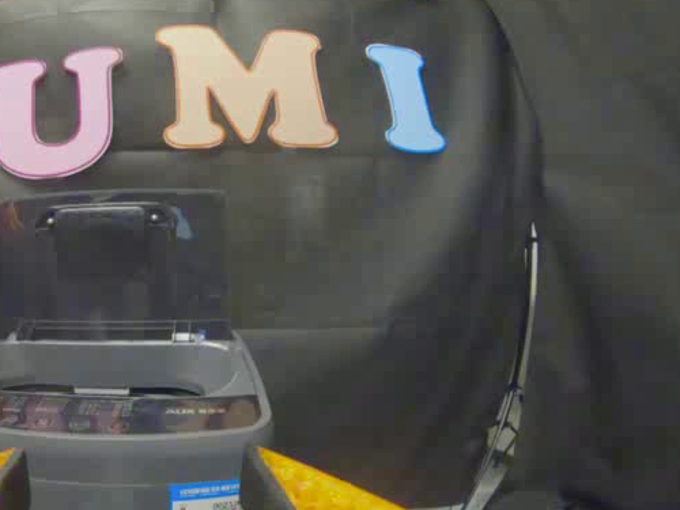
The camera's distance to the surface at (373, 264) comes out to 864 mm.
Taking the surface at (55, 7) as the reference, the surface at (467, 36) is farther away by 310 mm.
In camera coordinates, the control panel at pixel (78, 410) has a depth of 294 mm.
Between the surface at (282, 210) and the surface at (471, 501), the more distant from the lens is the surface at (471, 501).
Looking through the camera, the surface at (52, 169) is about 680 mm away.
